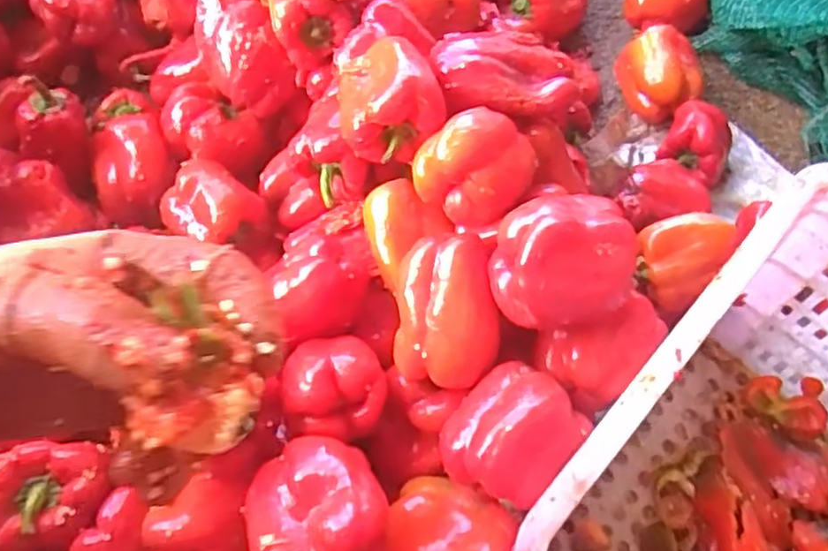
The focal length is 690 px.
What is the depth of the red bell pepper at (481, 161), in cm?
57.3
